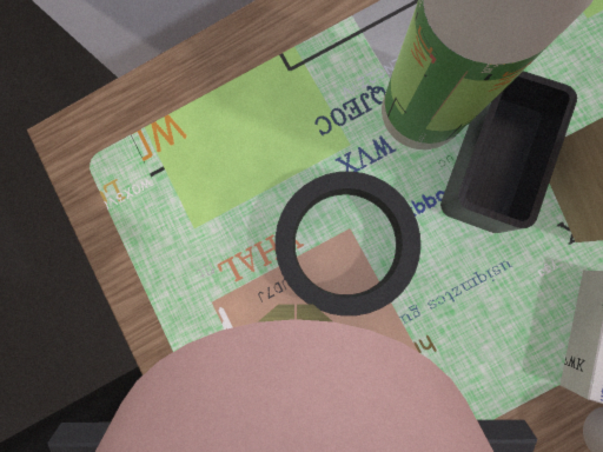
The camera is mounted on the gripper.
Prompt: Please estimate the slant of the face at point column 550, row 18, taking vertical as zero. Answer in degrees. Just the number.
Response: 26

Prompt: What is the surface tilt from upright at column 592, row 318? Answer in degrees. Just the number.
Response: 0

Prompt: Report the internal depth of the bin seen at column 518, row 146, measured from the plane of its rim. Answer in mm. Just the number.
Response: 31

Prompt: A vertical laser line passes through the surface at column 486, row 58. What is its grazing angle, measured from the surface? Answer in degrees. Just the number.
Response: 0

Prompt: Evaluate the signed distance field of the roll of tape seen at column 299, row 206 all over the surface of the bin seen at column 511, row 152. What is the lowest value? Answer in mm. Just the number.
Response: 27

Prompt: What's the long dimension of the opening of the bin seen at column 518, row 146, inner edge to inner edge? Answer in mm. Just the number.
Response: 93

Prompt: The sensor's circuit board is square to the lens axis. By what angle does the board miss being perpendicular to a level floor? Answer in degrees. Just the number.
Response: 83

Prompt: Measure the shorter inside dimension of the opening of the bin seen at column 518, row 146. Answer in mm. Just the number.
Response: 42

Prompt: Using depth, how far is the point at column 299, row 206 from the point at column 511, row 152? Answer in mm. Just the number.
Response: 164

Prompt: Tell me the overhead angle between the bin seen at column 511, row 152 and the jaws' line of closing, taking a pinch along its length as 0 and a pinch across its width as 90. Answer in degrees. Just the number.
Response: 69

